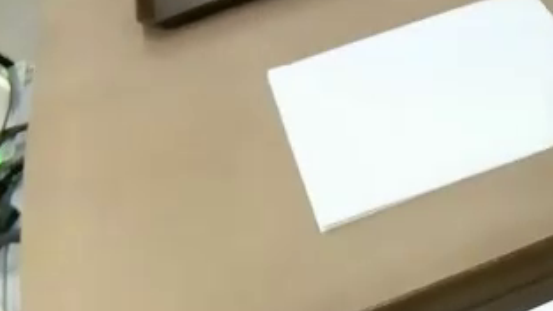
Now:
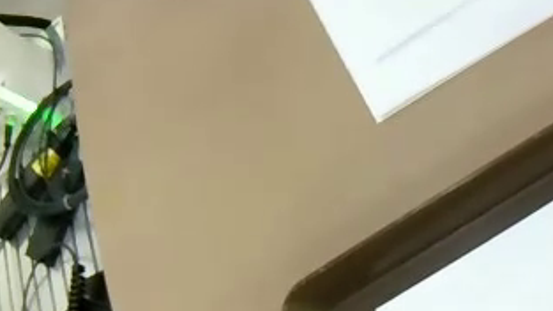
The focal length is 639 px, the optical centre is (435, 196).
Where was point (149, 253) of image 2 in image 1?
[70, 307]
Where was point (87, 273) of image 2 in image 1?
out of view
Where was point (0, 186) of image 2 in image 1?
out of view
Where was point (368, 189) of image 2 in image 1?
[301, 293]
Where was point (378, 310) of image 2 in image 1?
out of view
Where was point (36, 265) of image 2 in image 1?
out of view
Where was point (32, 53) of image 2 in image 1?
out of view
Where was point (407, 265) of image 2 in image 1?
out of view
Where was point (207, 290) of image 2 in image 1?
out of view
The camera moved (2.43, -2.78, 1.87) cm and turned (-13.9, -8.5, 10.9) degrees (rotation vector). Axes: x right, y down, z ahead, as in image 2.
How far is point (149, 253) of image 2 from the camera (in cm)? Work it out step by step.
In image 1: (70, 307)
Lens distortion: too large to triangulate
Depth by eye ≈ 52.3 cm
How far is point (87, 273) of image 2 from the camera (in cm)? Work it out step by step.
In image 1: out of view, so can't triangulate
Depth by eye ≈ 72.3 cm
